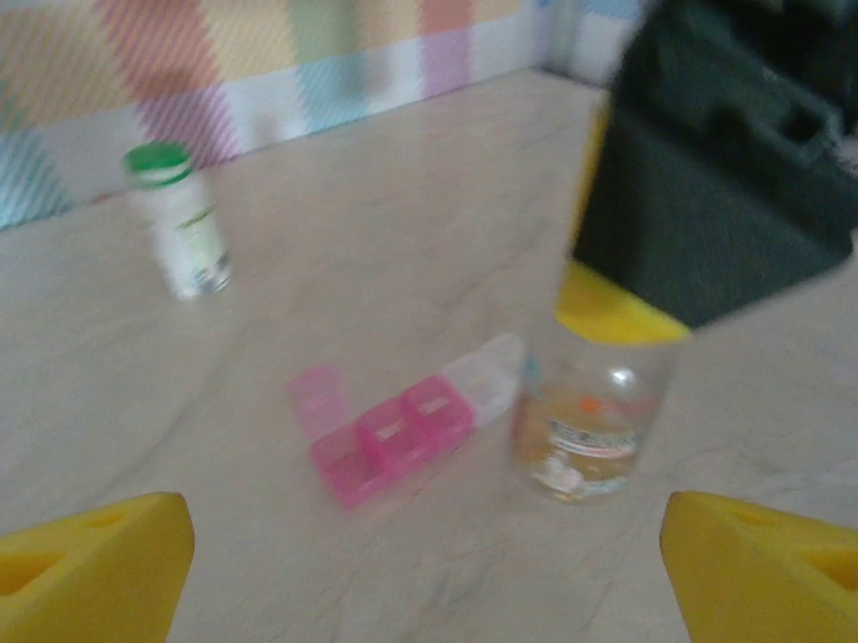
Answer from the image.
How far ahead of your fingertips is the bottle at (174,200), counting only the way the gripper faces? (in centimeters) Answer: Ignoring sideways offset, the bottle at (174,200) is ahead of the fingertips along the gripper's axis by 28 centimeters.
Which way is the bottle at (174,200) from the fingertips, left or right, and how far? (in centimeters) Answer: The left/right gap between the gripper fingers and the bottle at (174,200) measures 16 centimeters left.
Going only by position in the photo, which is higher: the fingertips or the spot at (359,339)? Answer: The spot at (359,339) is higher in the photo.
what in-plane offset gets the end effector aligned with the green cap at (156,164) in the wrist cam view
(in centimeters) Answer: To center the green cap at (156,164) on the tool axis, the gripper moves 17 centimeters left and 2 centimeters up.
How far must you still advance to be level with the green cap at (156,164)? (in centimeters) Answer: Along the tool axis, the green cap at (156,164) sits beyond the tool tip by 28 centimeters.
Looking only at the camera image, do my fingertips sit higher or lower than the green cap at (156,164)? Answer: In the camera image, the fingertips appear lower than the green cap at (156,164).
